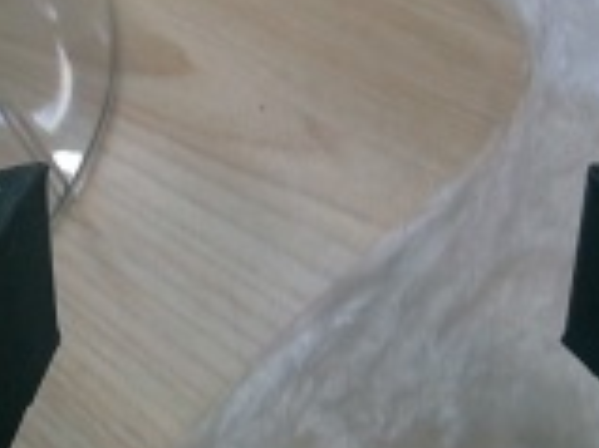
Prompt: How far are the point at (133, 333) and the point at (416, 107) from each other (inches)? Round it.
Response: 3 inches

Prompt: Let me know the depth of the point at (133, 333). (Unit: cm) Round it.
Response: 14 centimeters

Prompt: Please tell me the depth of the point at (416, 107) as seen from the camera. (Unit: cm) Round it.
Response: 16 centimeters

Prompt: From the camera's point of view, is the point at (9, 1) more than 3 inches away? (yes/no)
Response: yes

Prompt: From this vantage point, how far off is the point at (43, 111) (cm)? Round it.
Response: 17 centimeters

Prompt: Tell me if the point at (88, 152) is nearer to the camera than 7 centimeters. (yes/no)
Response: no

